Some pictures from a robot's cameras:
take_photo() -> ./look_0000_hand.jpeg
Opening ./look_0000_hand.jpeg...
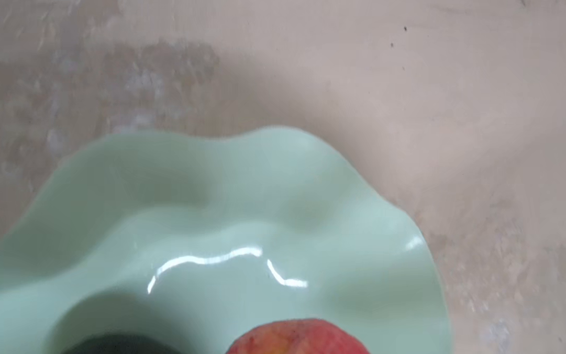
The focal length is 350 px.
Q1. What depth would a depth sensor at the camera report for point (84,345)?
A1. 16 centimetres

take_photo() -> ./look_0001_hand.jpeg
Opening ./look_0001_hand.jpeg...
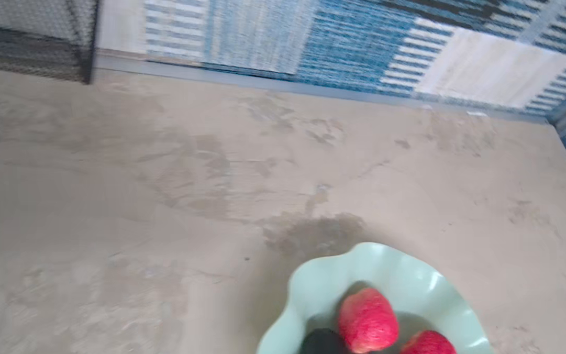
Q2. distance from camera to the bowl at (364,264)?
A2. 33 centimetres

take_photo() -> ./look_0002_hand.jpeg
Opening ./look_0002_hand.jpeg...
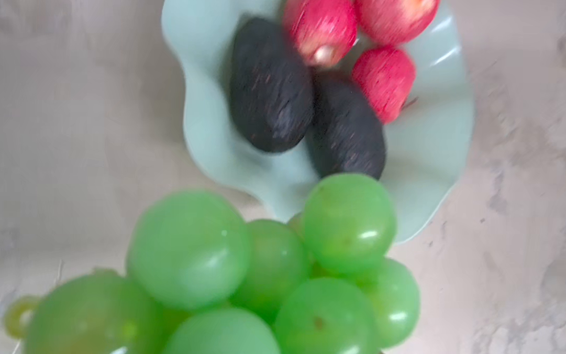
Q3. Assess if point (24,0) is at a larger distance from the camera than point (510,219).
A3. nope

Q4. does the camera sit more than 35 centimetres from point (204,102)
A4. nope

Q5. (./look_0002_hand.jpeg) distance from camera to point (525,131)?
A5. 39 centimetres

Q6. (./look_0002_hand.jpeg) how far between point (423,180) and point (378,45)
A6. 10 centimetres

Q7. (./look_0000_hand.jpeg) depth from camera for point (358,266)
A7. 18 centimetres

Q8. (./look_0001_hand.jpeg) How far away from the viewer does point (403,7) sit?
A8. 47 centimetres

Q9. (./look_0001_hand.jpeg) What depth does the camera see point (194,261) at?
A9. 34 centimetres

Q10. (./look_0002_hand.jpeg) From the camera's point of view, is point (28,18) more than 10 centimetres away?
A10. yep

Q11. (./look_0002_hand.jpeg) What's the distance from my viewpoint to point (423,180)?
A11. 26 centimetres

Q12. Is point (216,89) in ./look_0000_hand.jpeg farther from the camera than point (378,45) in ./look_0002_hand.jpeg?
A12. nope

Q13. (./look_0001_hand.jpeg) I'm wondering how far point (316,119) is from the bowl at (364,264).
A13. 22 centimetres

